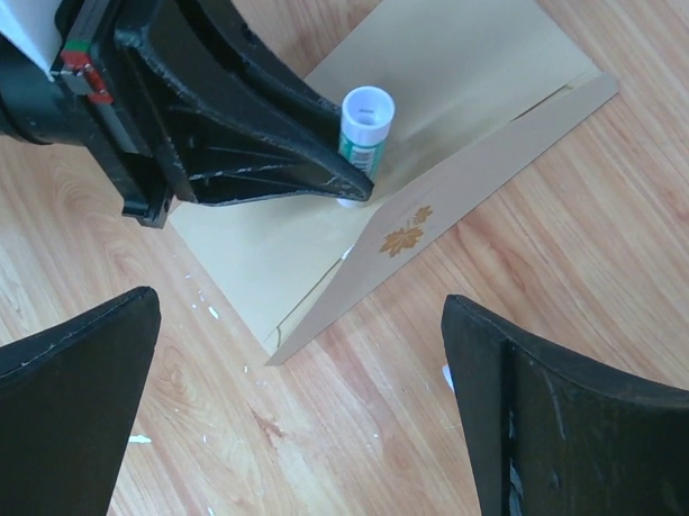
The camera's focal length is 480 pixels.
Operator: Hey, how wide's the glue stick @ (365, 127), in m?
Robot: Best guess: 0.02 m.
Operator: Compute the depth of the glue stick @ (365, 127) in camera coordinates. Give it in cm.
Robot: Its depth is about 18 cm.
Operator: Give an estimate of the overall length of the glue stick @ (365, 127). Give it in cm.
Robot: I'd guess 3 cm.
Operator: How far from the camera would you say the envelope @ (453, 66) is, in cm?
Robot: Around 24 cm.
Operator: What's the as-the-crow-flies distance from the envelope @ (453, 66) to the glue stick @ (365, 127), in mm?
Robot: Straight line: 90 mm.
